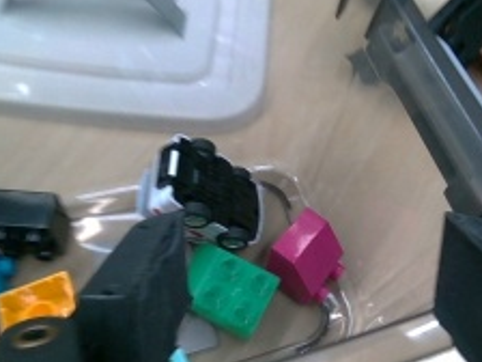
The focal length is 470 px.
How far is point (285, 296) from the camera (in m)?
0.25
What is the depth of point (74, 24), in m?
0.32
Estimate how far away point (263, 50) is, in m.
0.33
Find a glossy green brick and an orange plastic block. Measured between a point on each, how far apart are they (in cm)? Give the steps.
Glossy green brick: at (233, 287), depth ≈ 22.4 cm
Orange plastic block: at (44, 298), depth ≈ 21.3 cm
Offset in the image plane ≈ 8.6 cm
Depth offset = 22.4 - 21.3 = 1.1 cm
Straight-line distance = √(offset in the image plane² + depth offset²) = √(8.6² + 1.1²) = 8.7 cm
